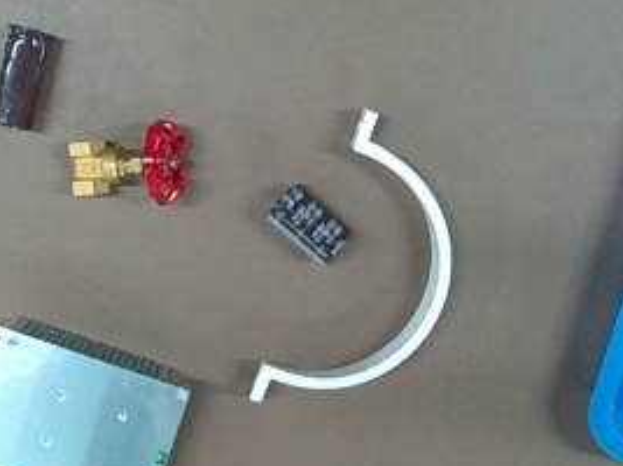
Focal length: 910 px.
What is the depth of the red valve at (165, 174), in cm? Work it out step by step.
Real size ≈ 5.2 cm
Edge pixels: (165, 119), (165, 206)
Size in pixels = 206 - 119 = 87 px
Depth = focal length × real size / size in pixels = 910 × 5.2 / 87 = 54.4 cm
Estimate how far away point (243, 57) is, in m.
0.57
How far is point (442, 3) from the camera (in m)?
0.55
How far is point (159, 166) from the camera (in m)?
0.54
